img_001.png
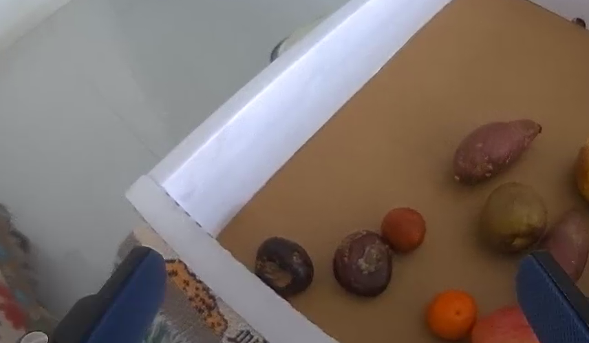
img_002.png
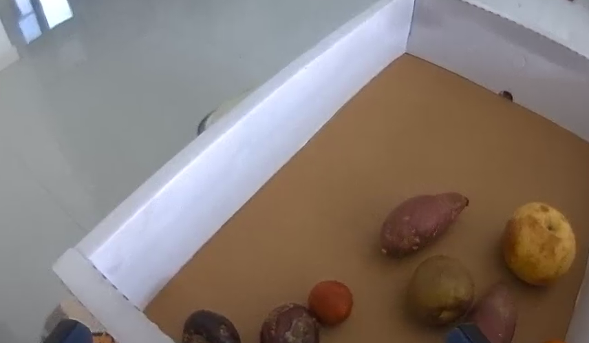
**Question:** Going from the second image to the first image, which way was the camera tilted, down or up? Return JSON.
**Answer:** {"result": "down"}

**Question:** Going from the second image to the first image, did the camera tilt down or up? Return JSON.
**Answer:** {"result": "down"}

